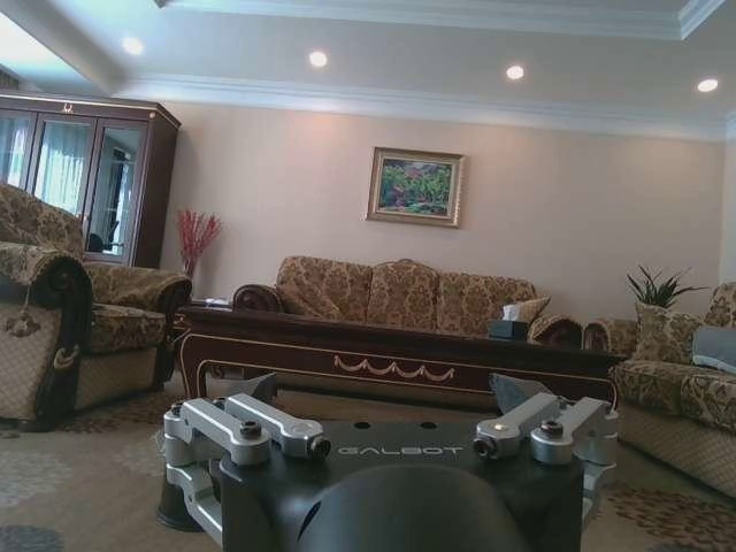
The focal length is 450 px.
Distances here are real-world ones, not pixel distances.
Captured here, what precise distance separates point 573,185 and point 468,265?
1122 mm

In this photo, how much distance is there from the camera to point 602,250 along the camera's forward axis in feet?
12.293

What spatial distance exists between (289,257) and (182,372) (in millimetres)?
2011

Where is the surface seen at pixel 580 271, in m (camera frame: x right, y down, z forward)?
(1.819, -0.058, 3.742)

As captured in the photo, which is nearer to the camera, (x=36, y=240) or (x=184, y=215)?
(x=36, y=240)

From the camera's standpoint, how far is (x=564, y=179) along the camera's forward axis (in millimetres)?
3818

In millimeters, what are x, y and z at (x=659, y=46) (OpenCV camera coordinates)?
(1989, -1556, 2984)

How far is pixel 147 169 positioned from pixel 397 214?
2.079m

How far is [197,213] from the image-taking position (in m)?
3.976

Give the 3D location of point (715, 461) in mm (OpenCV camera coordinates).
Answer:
(1323, 685, 1670)

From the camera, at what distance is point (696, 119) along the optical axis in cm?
380.6

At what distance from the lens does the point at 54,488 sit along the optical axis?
3.978 feet

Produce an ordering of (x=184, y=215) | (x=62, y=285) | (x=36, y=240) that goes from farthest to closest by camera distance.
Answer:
(x=184, y=215)
(x=36, y=240)
(x=62, y=285)

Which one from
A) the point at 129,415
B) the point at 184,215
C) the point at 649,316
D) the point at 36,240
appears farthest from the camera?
the point at 184,215

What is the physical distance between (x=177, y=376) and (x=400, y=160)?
8.107ft

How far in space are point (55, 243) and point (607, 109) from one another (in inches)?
165.22

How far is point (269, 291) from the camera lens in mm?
2956

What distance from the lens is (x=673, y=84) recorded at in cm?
339.9

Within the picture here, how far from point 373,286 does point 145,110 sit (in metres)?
2.327

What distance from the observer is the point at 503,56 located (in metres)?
3.284

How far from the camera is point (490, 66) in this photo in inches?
134.58

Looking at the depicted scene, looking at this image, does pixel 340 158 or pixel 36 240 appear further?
pixel 340 158

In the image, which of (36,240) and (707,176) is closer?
(36,240)
